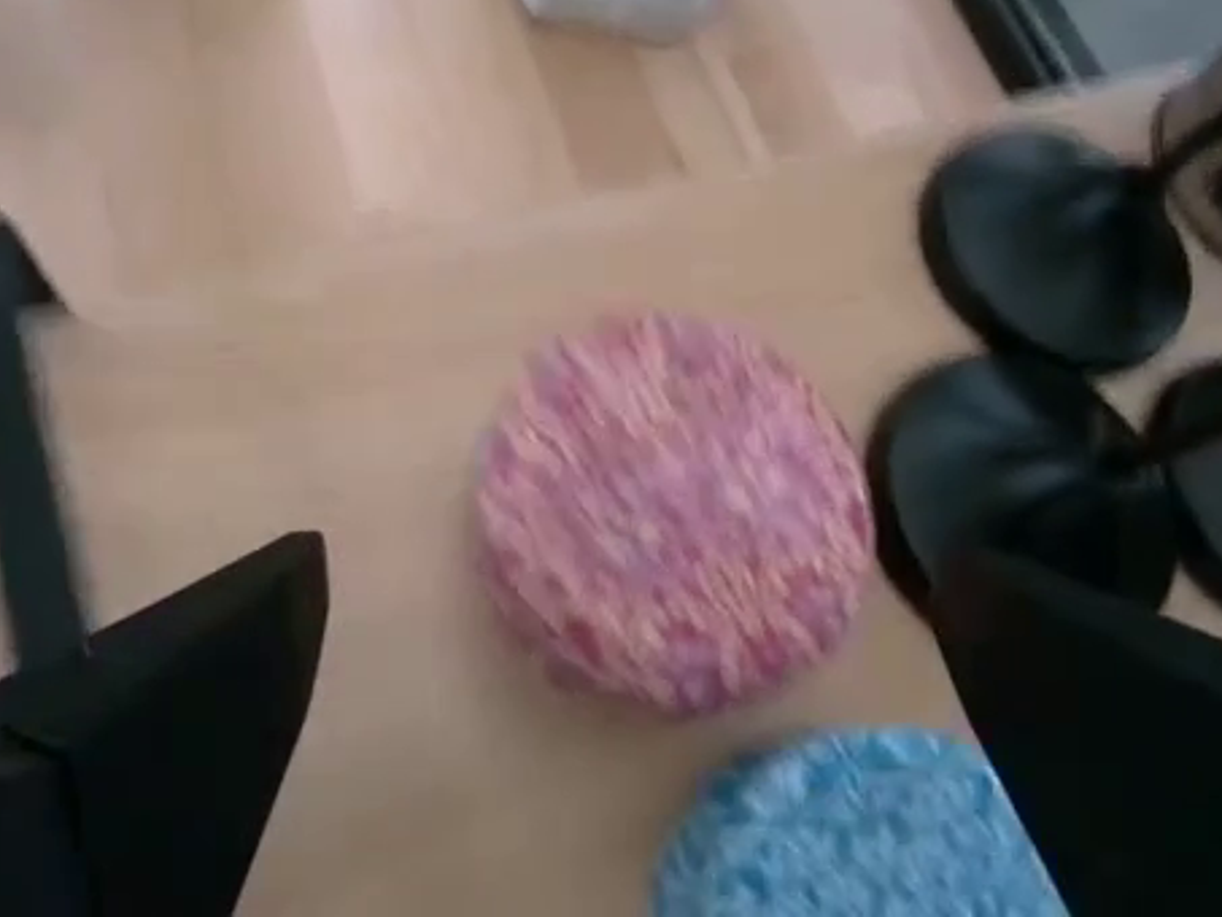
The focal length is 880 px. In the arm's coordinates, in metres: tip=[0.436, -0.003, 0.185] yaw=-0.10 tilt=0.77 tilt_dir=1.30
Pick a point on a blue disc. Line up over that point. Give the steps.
Blue disc: at (859, 823)
Spot straight below the gripper: (621, 598)
Error right in the picture ≈ 0.032 m
Error up in the picture ≈ -0.029 m
Picture right, in the arm's axes = (cos(yaw), sin(yaw)) = (cos(-0.10), sin(-0.10)) = (0.995, -0.100)
Picture up, in the arm's axes = (-sin(yaw), cos(yaw)) = (0.100, 0.995)
Move = error right × picture right + error up × picture up = 0.032 × (0.995, -0.100) + (-0.029) × (0.100, 0.995) = (0.029, -0.032) m
Target = tip + move = (0.436, -0.003) + (0.029, -0.032) = (0.465, -0.035) m
Distance to move = √(0.029² + (-0.032)²) = 0.043 m
Lined up before moving (within 0.02 m)? 0.043 ≥ 0.02, so no
